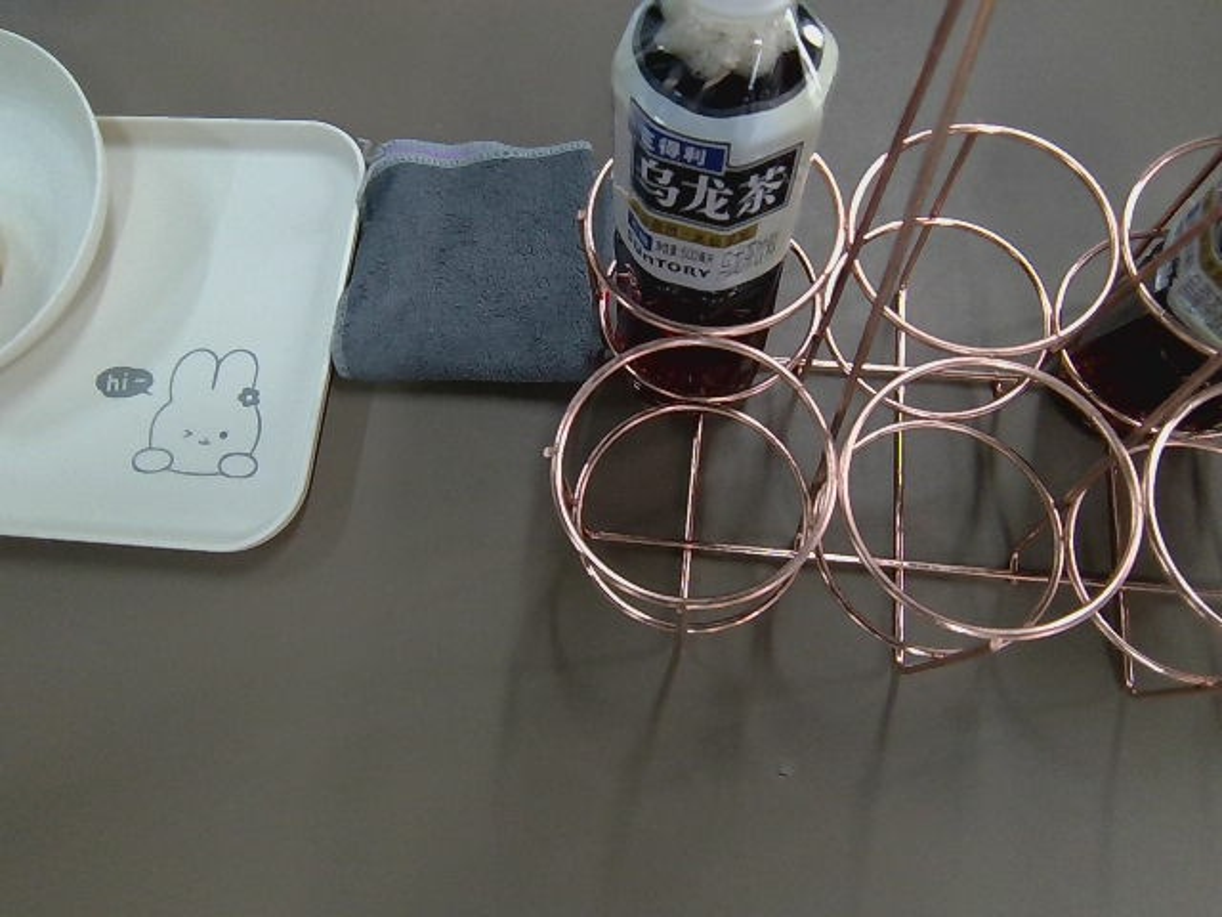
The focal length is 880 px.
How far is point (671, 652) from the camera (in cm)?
36.4
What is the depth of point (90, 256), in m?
0.415
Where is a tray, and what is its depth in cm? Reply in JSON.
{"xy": [163, 415], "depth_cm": 41.1}
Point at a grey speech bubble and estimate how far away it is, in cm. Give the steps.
Location: (121, 381)
Opposite edges: (96, 382), (151, 382)
Apparent size = 151 − 96 = 55 px
Physical size ≈ 2.7 cm
Depth = focal length × physical size ÷ apparent size = 880 × 2.7 ÷ 55 = 43.2 cm
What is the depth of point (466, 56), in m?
0.465
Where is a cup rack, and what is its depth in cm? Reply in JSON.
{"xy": [940, 390], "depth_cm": 39.1}
